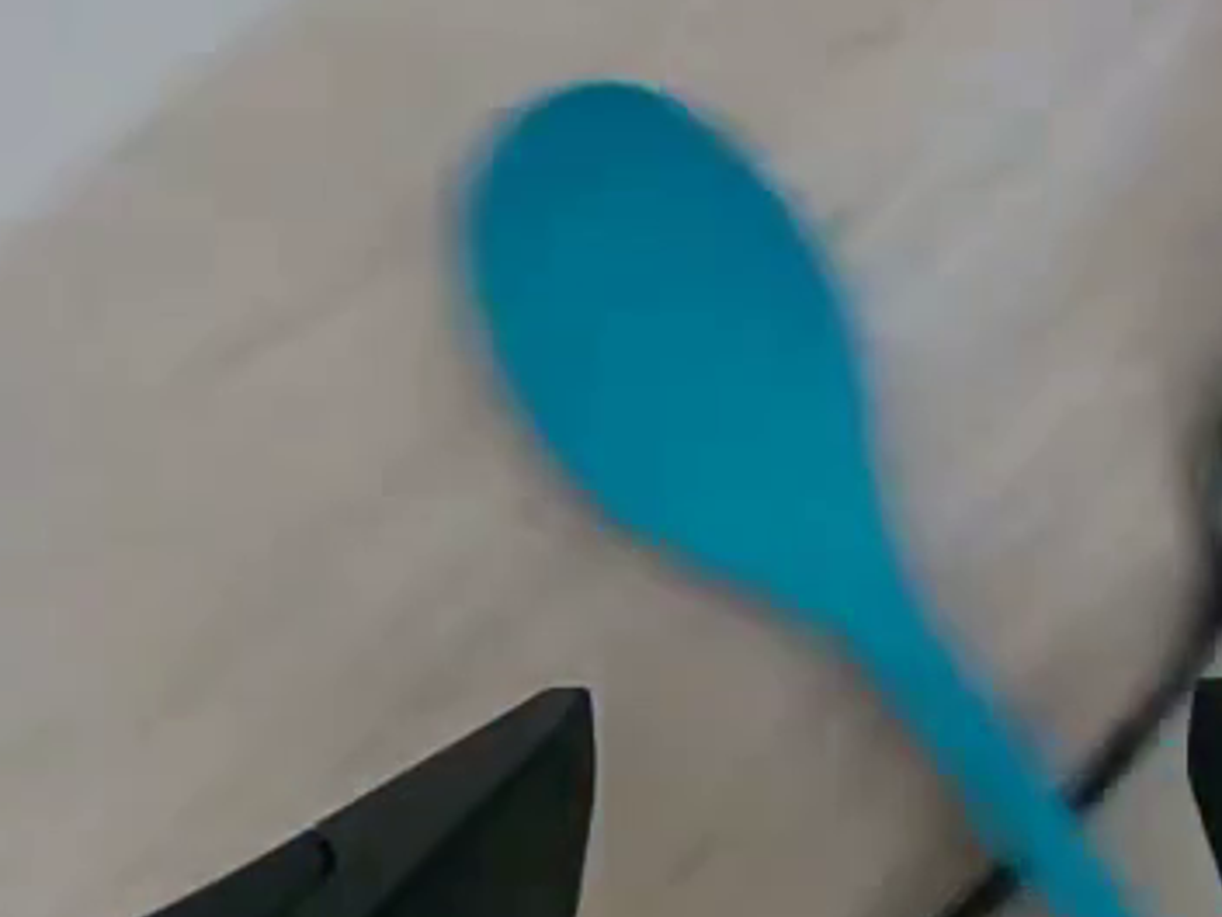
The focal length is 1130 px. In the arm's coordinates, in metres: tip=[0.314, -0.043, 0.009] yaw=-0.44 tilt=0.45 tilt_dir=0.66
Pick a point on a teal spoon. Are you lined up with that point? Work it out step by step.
Teal spoon: pixel (772, 547)
Where the gripper would land: (833, 699)
Gap right in the image: about -0.007 m
Gap up in the image: about 0.017 m
Image right, in the arm's axes = (cos(yaw), sin(yaw)) = (cos(-0.44), sin(-0.44)) = (0.905, -0.426)
Image up, in the arm's axes = (-sin(yaw), cos(yaw)) = (0.426, 0.905)
Move = gap right * image right + gap up * image up = -0.007 * (0.905, -0.426) + 0.017 * (0.426, 0.905) = (0.001, 0.018) m
Goal = tip + move = (0.314, -0.043) + (0.001, 0.018) = (0.315, -0.025) m
Distance to move = sqrt(0.001^2 + 0.018^2) = 0.018 m
Lined up (within 0.02 m)? 0.018 < 0.02, so yes
